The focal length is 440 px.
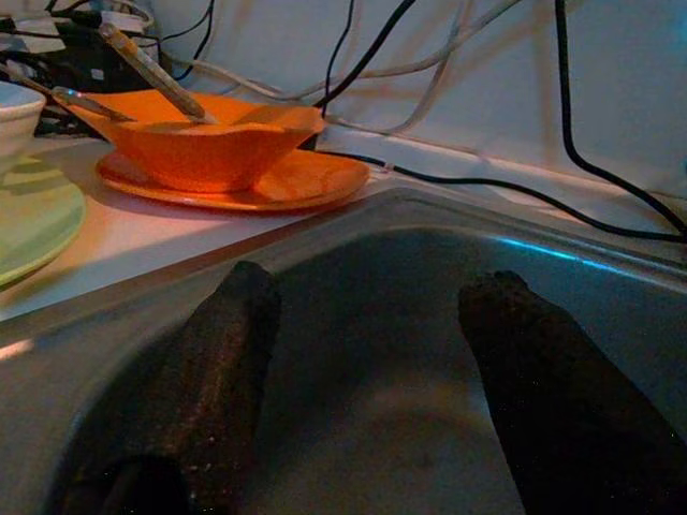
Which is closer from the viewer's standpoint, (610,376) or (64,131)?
(610,376)

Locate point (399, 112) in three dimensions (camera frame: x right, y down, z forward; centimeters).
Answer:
(6.0, -15.3, 46.4)

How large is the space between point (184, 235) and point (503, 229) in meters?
0.245

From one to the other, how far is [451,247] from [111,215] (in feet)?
0.812

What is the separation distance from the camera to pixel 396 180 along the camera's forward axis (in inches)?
17.23

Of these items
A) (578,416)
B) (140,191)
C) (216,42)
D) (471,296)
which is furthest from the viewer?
(216,42)

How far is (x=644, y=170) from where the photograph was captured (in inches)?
14.04

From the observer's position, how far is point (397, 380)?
0.378 meters

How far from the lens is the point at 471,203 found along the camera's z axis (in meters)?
0.406

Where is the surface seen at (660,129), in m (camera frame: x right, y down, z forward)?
(0.252, -0.099, 0.342)

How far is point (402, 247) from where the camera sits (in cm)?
33.8

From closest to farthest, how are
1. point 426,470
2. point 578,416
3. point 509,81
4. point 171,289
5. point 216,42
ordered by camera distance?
point 578,416 < point 171,289 < point 426,470 < point 509,81 < point 216,42

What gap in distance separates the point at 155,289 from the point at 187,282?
0.053 ft

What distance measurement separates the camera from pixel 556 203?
386mm

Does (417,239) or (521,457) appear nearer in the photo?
(521,457)

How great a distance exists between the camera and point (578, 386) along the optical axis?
0.066m

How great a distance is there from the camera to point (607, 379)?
0.215 ft

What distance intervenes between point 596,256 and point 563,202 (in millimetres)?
83

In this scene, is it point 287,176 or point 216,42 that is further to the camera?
point 216,42

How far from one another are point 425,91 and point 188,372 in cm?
43.1

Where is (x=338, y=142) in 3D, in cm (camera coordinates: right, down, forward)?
(-0.6, -13.0, 50.3)

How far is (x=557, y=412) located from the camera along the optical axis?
2.66 inches

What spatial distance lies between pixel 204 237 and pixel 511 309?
0.717 feet
